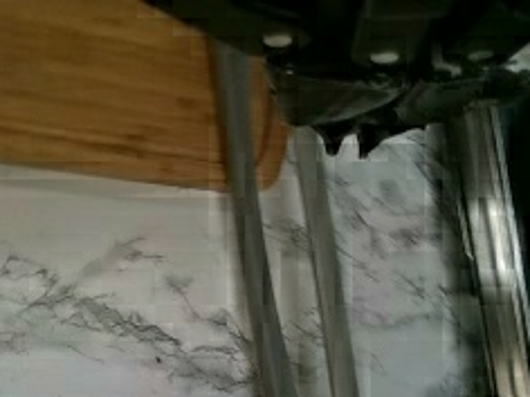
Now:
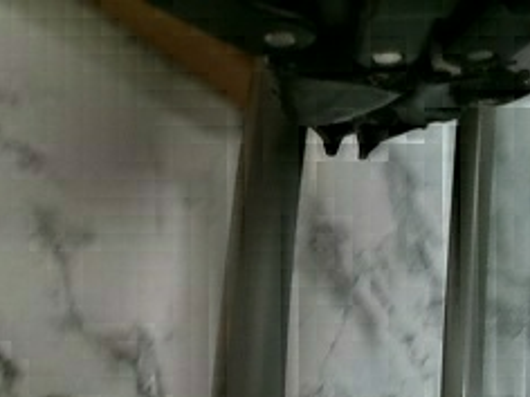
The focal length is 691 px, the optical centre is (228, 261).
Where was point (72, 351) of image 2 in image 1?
[198, 327]
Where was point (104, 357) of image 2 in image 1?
[212, 326]
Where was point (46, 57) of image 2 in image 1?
[149, 213]
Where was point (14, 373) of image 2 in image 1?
[179, 343]
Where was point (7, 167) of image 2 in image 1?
[150, 265]
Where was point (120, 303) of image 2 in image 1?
[211, 302]
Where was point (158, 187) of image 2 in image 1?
[211, 246]
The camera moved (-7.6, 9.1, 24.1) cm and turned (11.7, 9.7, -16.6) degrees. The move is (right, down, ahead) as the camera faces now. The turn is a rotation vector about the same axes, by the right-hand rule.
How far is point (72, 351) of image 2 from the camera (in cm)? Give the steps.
In image 1: (198, 327)
Lens distortion: small
With the camera's turn undone = (198, 327) rotated by (-11.7, -9.7, 16.6) degrees = (36, 446)
Parallax in y = 446 - 351 = 95 px
Pixels from centre = 446 - 261 = 185 px
Depth = (focal length · move down - pixels from centre · move ahead) / parallax = (691 · 9.1 - 185 · 24.1) / 95 = (6288.1 - 4458.5) / 95 = 1829.6 / 95 = 19.3 cm
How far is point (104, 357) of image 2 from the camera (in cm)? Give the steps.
In image 1: (212, 326)
Lens distortion: small
With the camera's turn undone = (212, 326) rotated by (-11.7, -9.7, 16.6) degrees = (51, 449)
Parallax in y = 449 - 357 = 92 px
Pixels from centre = 449 - 261 = 188 px
Depth = (focal length · move down - pixels from centre · move ahead) / parallax = (691 · 9.1 - 188 · 24.1) / 92 = (6288.1 - 4530.8) / 92 = 1757.3 / 92 = 19.1 cm
